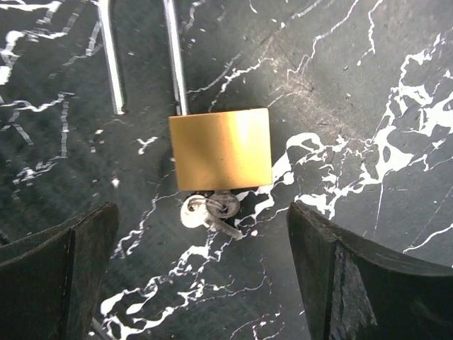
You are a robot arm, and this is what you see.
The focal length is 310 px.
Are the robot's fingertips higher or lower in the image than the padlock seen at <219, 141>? Lower.
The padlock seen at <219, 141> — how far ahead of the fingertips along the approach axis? 4 cm.
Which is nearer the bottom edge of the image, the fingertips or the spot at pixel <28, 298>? The spot at pixel <28, 298>.
